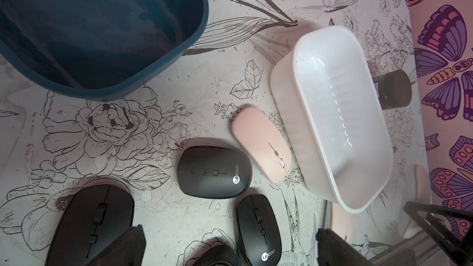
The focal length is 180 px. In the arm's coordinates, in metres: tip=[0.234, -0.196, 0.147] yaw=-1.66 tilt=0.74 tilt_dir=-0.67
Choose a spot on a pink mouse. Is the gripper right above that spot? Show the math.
Pink mouse: pixel (254, 131)
Going straight down, the gripper lands at: (179, 194)
Gap right in the image ≈ 0.093 m
Gap up in the image ≈ 0.076 m
Image right, in the arm's axes = (cos(yaw), sin(yaw)) = (cos(-1.66), sin(-1.66)) = (-0.089, -0.996)
Image up, in the arm's axes = (-sin(yaw), cos(yaw)) = (0.996, -0.089)
Move = gap right × image right + gap up × image up = 0.093 × (-0.089, -0.996) + 0.076 × (0.996, -0.089) = (0.067, -0.099) m
New position = tip + move = (0.234, -0.196) + (0.067, -0.099) = (0.301, -0.295) m
Length of the move = √(0.067² + (-0.099)²) = 0.120 m
Lined up (within 0.02 m)? 0.120 ≥ 0.02, so no
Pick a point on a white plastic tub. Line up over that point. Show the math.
White plastic tub: pixel (321, 82)
Going straight down, the gripper lands at: (179, 194)
Gap right in the image ≈ 0.249 m
Gap up in the image ≈ 0.173 m
Image right, in the arm's axes = (cos(yaw), sin(yaw)) = (cos(-1.66), sin(-1.66)) = (-0.089, -0.996)
Image up, in the arm's axes = (-sin(yaw), cos(yaw)) = (0.996, -0.089)
Move = gap right × image right + gap up × image up = 0.249 × (-0.089, -0.996) + 0.173 × (0.996, -0.089) = (0.150, -0.263) m
New position = tip + move = (0.234, -0.196) + (0.150, -0.263) = (0.384, -0.459) m
Length of the move = √(0.150² + (-0.263)²) = 0.303 m
Lined up before the move (within 0.02 m)? 0.303 ≥ 0.02, so no
